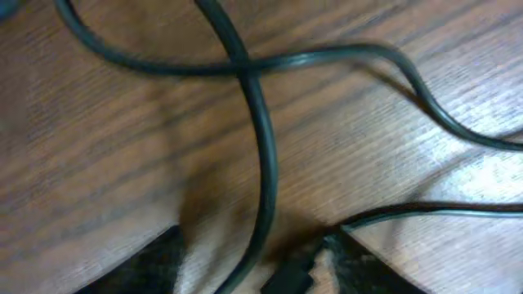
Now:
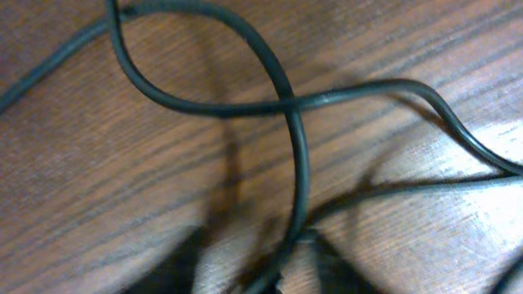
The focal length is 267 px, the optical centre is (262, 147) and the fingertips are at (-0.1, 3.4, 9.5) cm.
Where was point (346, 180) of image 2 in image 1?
[314, 142]
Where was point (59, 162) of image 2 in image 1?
[3, 131]
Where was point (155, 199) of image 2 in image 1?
[115, 168]
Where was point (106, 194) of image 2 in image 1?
[60, 164]
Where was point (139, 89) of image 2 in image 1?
[90, 48]
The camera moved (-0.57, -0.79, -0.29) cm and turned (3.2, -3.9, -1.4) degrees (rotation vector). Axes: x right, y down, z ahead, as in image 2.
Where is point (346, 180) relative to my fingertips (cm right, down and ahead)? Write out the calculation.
Match in image 1: (314, 142)
Lens distortion: small
With the camera's turn undone = (314, 142) rotated by (-3.2, 3.9, 1.4) degrees = (333, 158)
Shift in y = 158 - 180 = -22 px
Pixels from centre = 158 - 147 = 11 px
Depth = (focal length * move down - pixels from centre * move ahead) / shift = (267 * (-0.79) - 11 * (-0.29)) / (-22) = (-210.93 - (-3.19)) / (-22) = -207.74 / (-22) = 9.4 cm
Right of the camera = (x - centre x) * depth / focal length = (346 - 262) * 9.4 / 267 = 3.0 cm
Down from the camera = (y - centre y) * depth / focal length = (180 - 147) * 9.4 / 267 = 1.2 cm
Offset = (right, down, depth) - fingertips = (3.0, 1.2, 9.4) - (-0.1, 3.4, 9.5) = (3.1, -2.2, -0.1) cm
Between the fingers? no
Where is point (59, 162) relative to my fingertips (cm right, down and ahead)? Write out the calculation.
Match in image 1: (3, 131)
Lens distortion: small
With the camera's turn undone = (3, 131) rotated by (-3.2, 3.9, 1.4) degrees = (37, 141)
Shift in x = 37 - 59 = -22 px
Pixels from centre = 37 - 262 = -225 px
Depth = (focal length * move right - pixels from centre * move ahead) / shift = (267 * (-0.57) - (-225) * (-0.29)) / (-22) = (-152.19 - 65.25) / (-22) = -217.44 / (-22) = 9.9 cm
Right of the camera = (x - centre x) * depth / focal length = (59 - 262) * 9.9 / 267 = -7.5 cm
Down from the camera = (y - centre y) * depth / focal length = (162 - 147) * 9.9 / 267 = 0.6 cm
Offset = (right, down, depth) - fingertips = (-7.5, 0.6, 9.9) - (-0.1, 3.4, 9.5) = (-7.4, -2.8, 0.4) cm
Between the fingers? no
